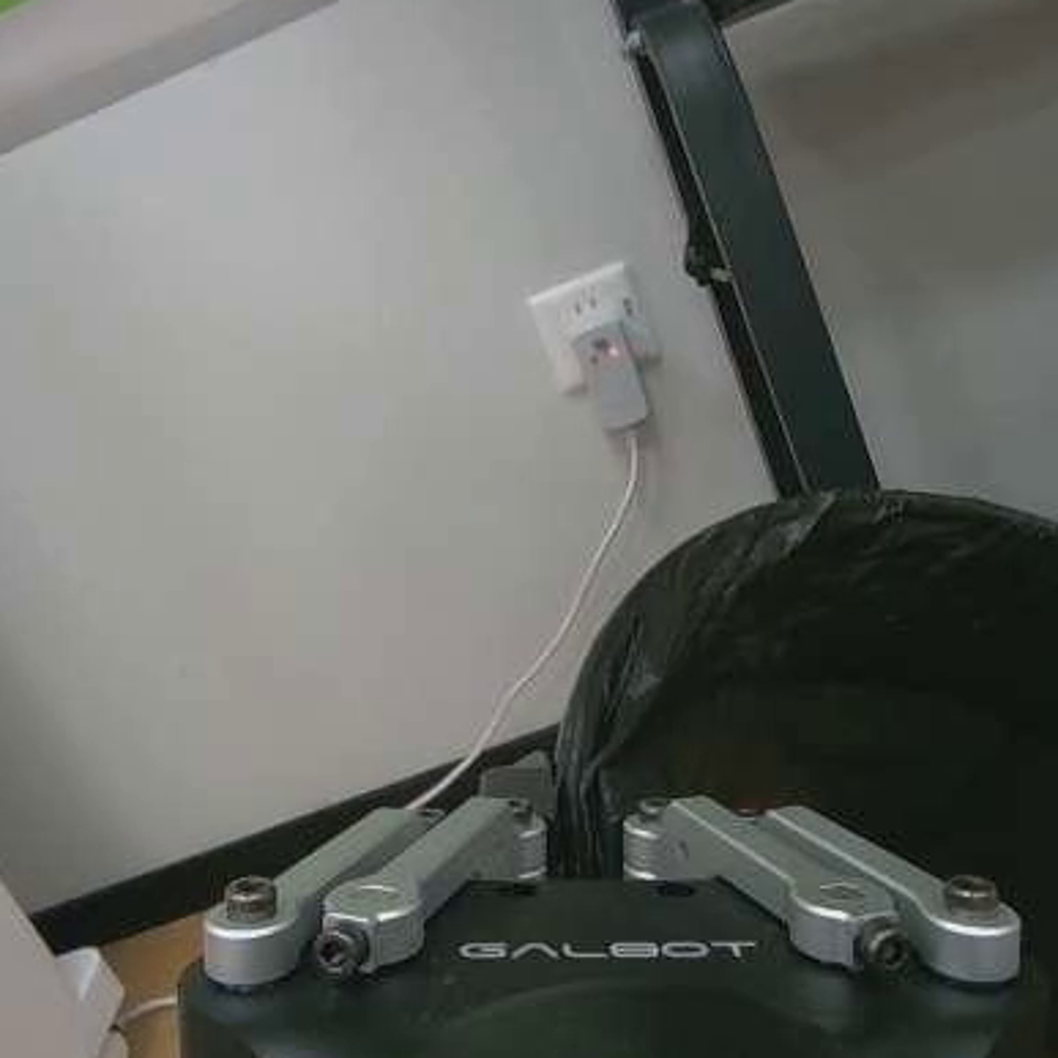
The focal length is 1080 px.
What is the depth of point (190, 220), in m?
0.838
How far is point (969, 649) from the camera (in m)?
0.310
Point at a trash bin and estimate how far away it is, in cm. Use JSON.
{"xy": [1021, 703], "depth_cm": 31.4}
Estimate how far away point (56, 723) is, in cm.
99.1
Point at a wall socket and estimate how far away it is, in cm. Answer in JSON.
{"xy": [597, 299], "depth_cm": 86.0}
